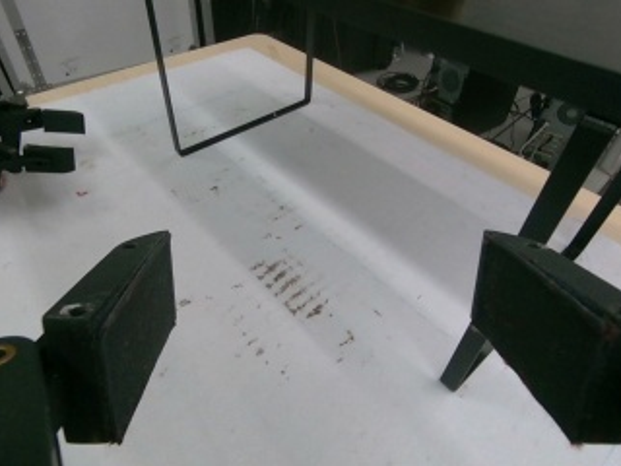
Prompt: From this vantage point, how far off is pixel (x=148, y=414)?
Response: About 26 centimetres from the camera.

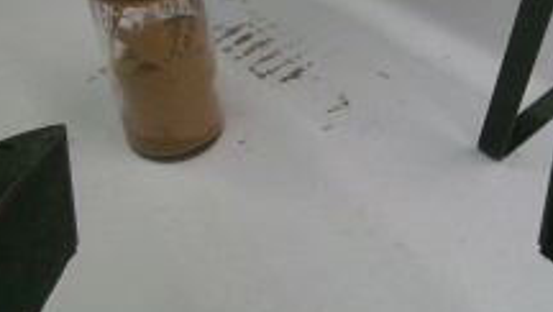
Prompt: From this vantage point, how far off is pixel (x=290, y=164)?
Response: About 25 centimetres from the camera.

